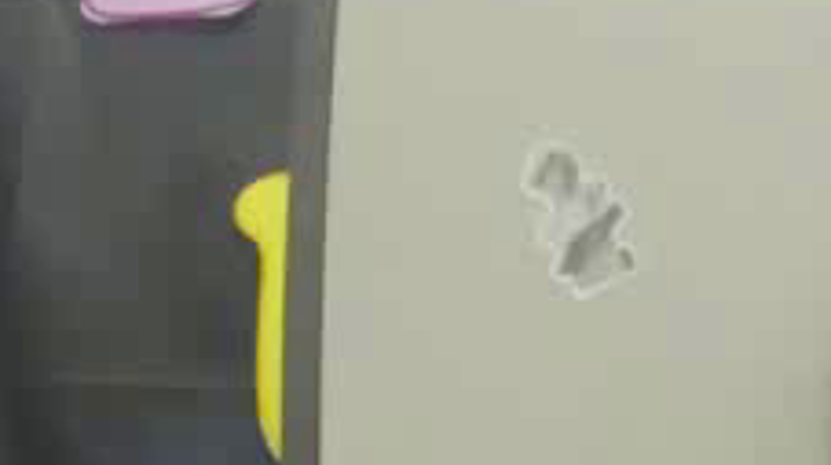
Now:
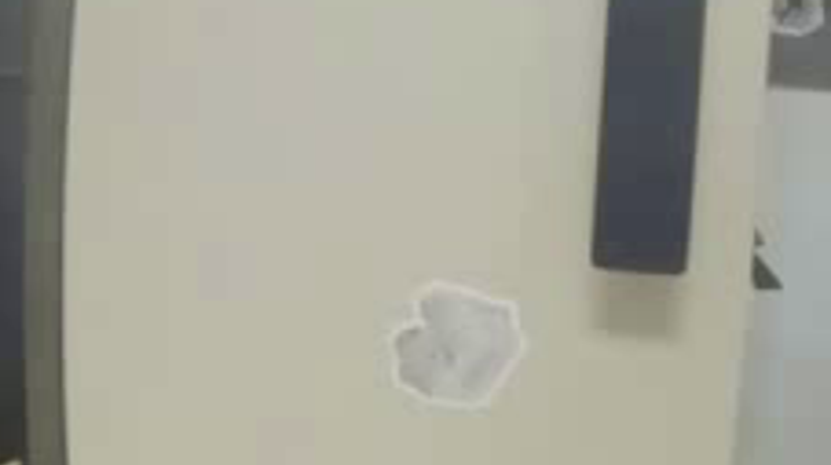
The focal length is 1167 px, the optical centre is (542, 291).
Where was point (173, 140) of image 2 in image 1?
out of view
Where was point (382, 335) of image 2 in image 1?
out of view
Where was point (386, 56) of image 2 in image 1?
out of view
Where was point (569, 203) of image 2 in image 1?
out of view
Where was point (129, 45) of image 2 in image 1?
out of view
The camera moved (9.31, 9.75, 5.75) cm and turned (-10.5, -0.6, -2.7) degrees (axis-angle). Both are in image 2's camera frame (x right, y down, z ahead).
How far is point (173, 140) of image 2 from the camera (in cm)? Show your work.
Same point in image 1: out of view, so can't triangulate
Estimated depth: about 41.6 cm
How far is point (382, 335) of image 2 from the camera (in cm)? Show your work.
Same point in image 1: out of view, so can't triangulate
Estimated depth: about 41.5 cm
